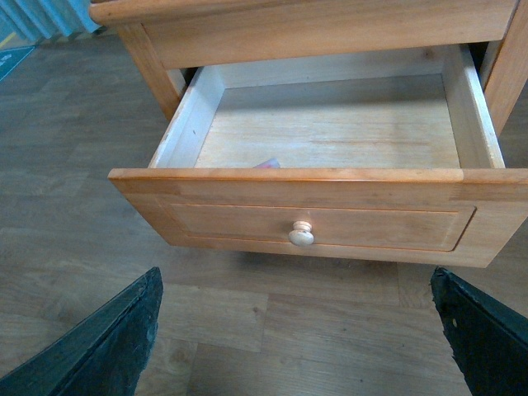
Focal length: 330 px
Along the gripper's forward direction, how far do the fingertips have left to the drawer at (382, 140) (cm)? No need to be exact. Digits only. 33
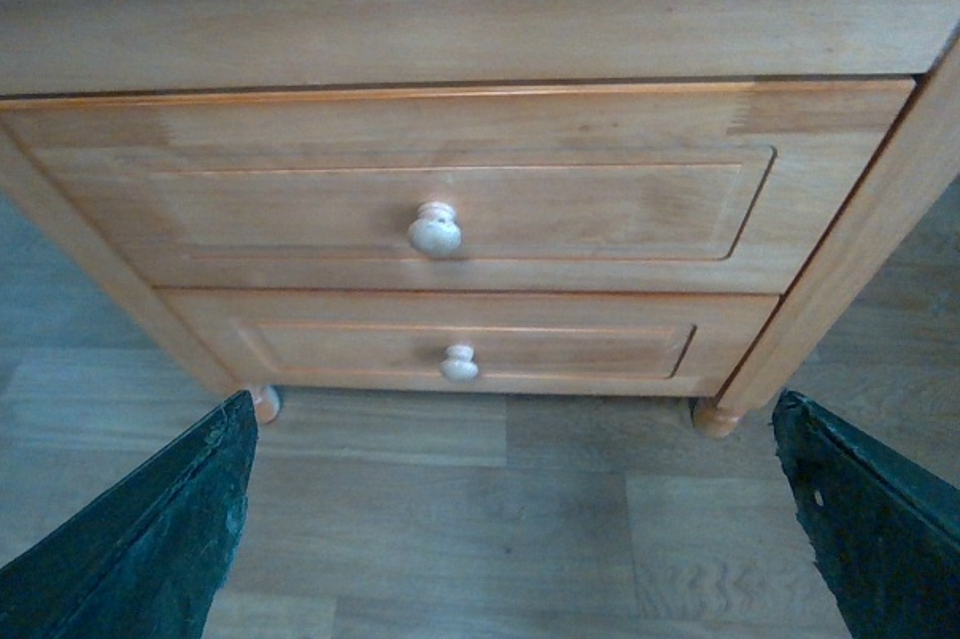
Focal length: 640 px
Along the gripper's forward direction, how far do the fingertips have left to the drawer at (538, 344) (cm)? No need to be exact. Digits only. 25
